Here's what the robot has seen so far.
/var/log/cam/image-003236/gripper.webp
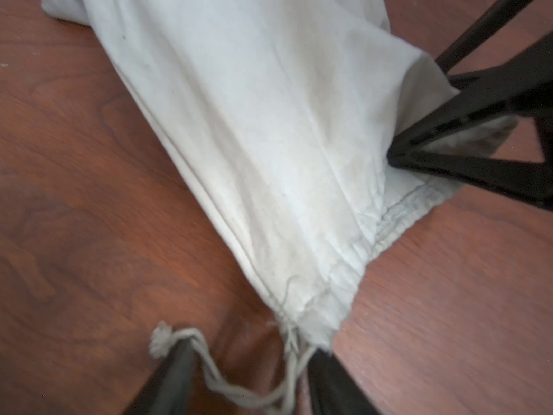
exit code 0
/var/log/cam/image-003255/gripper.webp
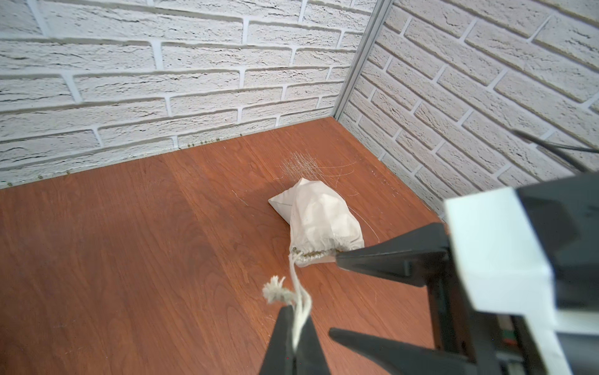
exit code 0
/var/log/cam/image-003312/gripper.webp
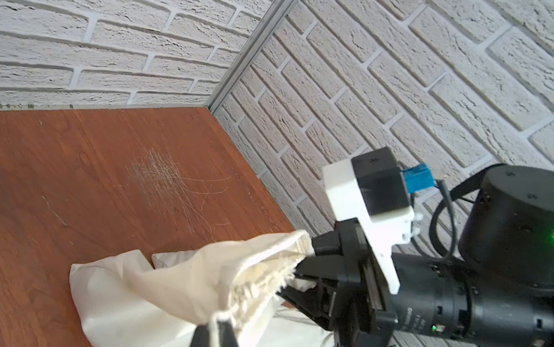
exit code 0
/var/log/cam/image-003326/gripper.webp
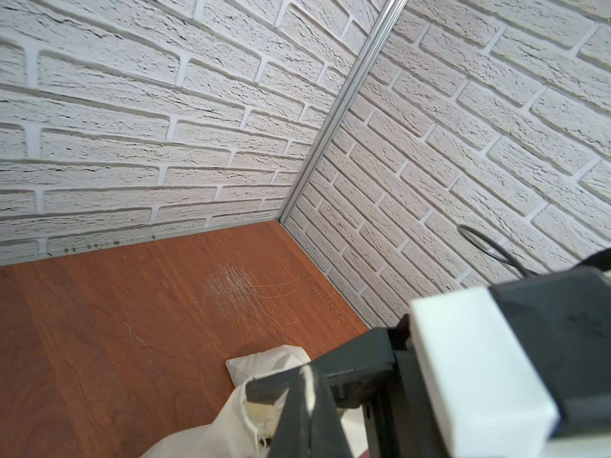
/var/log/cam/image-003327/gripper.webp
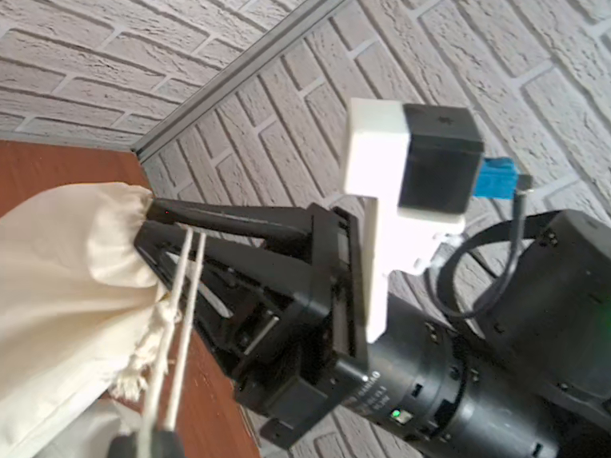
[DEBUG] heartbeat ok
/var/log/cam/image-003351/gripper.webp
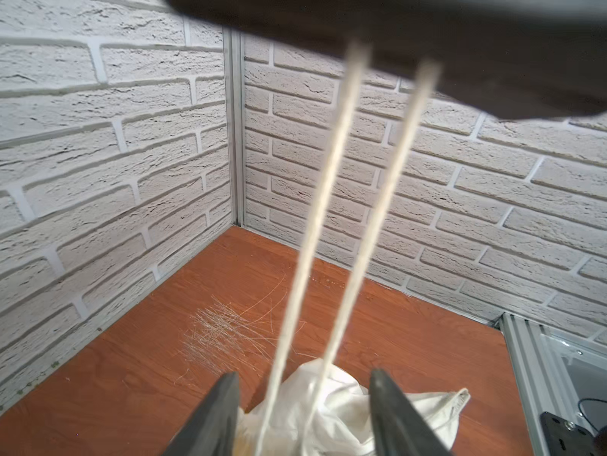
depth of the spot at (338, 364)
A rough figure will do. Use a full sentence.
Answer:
Relative to the camera, the spot at (338, 364) sits at a depth of 444 mm.
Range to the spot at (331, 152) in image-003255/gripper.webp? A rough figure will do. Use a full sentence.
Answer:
The spot at (331, 152) in image-003255/gripper.webp sits 661 mm from the camera.
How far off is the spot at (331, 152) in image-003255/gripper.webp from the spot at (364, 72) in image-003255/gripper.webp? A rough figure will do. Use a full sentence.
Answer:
The direct distance between the spot at (364, 72) in image-003255/gripper.webp and the spot at (331, 152) in image-003255/gripper.webp works out to 291 mm.
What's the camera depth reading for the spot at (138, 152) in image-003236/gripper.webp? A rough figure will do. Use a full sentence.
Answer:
The spot at (138, 152) in image-003236/gripper.webp lies at roughly 121 mm from the camera.
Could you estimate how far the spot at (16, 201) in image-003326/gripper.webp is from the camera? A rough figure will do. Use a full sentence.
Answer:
The distance between the lens and the spot at (16, 201) in image-003326/gripper.webp is 378 mm.
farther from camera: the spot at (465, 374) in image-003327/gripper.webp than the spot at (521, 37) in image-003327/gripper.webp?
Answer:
No
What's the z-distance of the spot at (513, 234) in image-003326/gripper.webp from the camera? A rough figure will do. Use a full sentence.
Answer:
The depth of the spot at (513, 234) in image-003326/gripper.webp is 524 mm.
